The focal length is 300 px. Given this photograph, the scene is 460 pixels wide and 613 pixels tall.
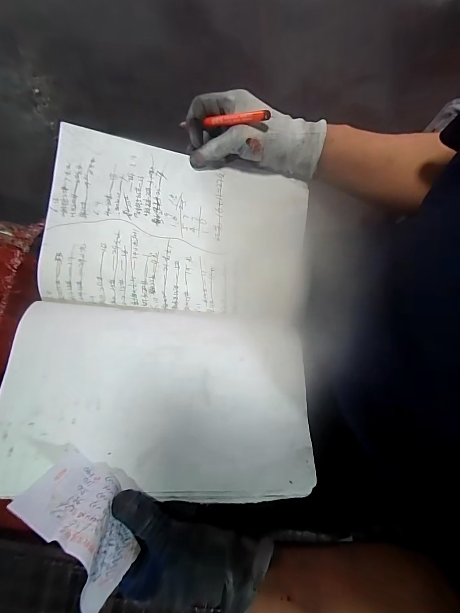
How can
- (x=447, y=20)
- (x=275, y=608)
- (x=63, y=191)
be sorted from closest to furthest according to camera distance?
1. (x=275, y=608)
2. (x=63, y=191)
3. (x=447, y=20)

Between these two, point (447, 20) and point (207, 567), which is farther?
point (447, 20)

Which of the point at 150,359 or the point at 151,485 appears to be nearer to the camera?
the point at 151,485

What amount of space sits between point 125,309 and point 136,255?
6.3 cm

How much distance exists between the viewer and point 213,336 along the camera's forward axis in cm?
32.9

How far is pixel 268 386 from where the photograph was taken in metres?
0.312

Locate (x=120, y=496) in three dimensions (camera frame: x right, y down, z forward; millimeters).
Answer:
(-90, 157, 241)

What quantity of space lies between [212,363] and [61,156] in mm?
282

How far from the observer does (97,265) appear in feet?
1.114

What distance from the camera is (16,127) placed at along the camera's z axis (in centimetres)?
88.9

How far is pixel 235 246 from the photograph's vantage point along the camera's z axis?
0.366 m

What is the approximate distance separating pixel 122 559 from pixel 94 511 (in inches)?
1.91

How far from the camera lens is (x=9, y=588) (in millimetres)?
528

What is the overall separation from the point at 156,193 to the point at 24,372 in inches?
9.27

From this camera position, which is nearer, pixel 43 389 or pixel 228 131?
pixel 43 389

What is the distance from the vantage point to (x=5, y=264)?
21.39 inches

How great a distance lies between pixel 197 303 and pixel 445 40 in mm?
1304

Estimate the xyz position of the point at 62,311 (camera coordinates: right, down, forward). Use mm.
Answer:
(-180, 6, 323)

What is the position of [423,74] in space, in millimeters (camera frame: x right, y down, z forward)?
(625, -749, 1012)

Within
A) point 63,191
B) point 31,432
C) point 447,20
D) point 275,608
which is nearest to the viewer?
point 275,608

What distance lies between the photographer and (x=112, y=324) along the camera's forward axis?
32.1cm

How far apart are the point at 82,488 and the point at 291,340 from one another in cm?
23.7

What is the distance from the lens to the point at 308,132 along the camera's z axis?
13.15 inches
